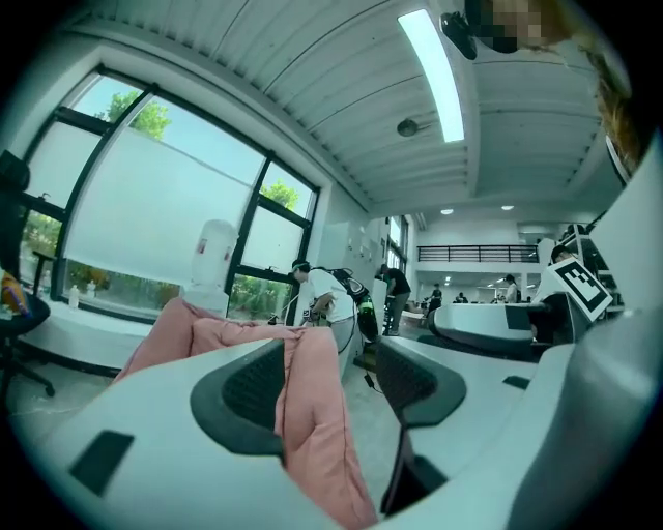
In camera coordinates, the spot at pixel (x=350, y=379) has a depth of 5.6 ft.
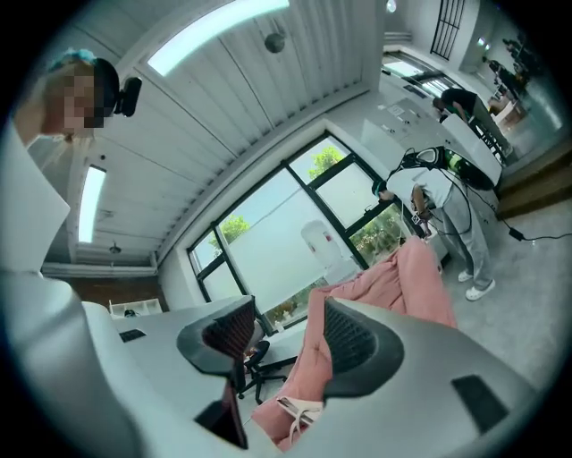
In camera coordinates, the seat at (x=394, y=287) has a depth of 1.3 ft.
